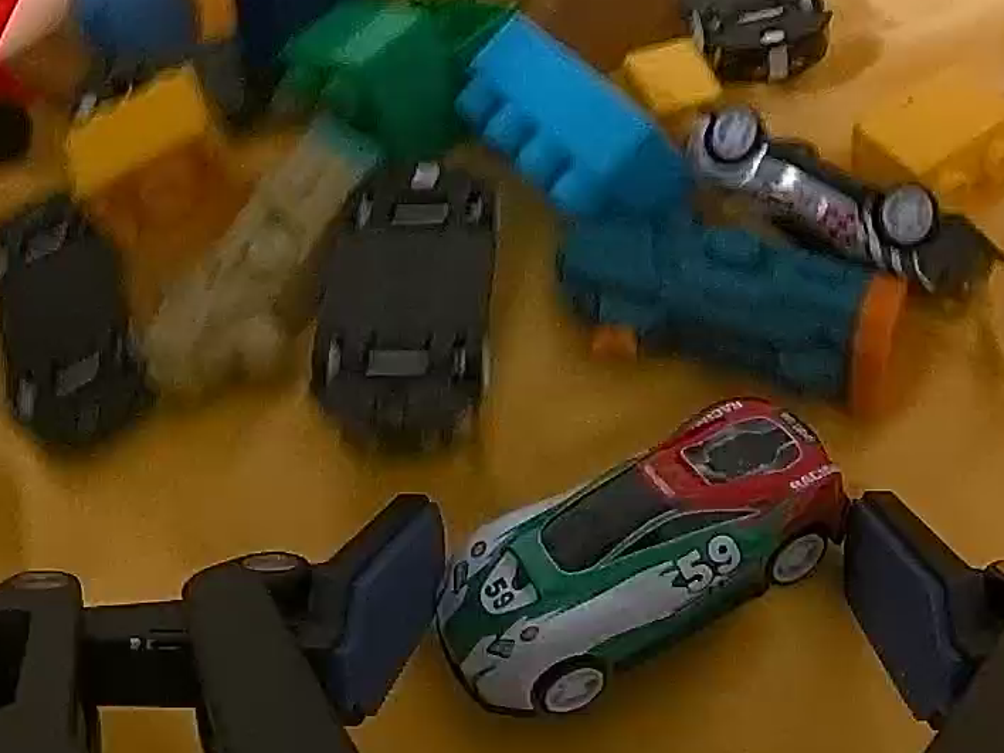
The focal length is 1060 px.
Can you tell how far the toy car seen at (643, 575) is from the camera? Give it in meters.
Around 0.133m.
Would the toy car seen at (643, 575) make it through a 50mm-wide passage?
Yes.
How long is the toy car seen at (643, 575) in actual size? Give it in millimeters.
Around 59mm.
